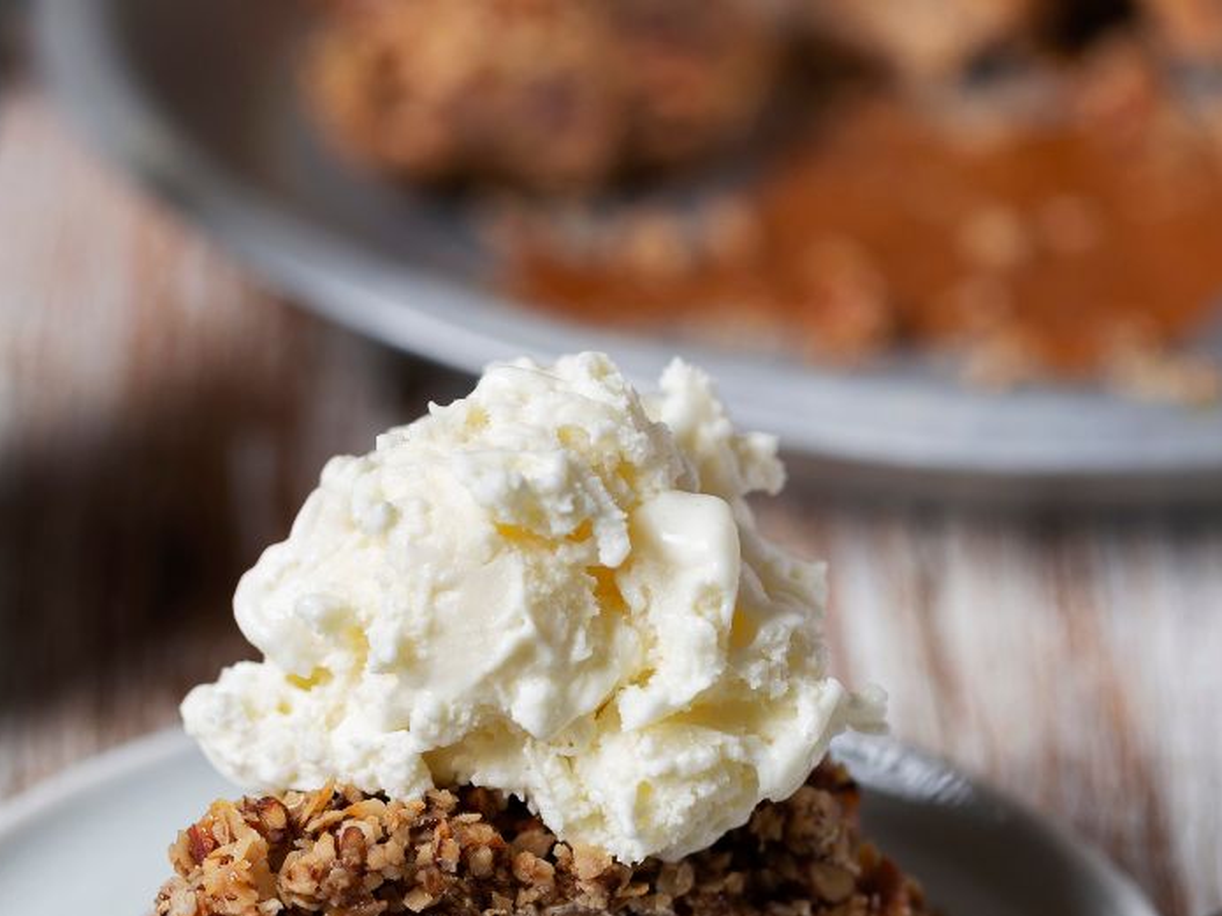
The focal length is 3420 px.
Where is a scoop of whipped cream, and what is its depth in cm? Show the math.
Pixel: (544, 619)
Edges: (247, 625), (821, 612)
Apparent size = sqrt((821 - 247)^2 + (625 - 612)^2) = 574 px
Actual size: about 6.9 cm
Depth = focal length * actual size / apparent size = 3420 * 6.9 / 574 = 41.1 cm
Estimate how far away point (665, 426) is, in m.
0.42
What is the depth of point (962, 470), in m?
0.54
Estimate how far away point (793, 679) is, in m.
0.41
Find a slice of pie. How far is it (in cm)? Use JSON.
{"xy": [521, 772], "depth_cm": 41.4}
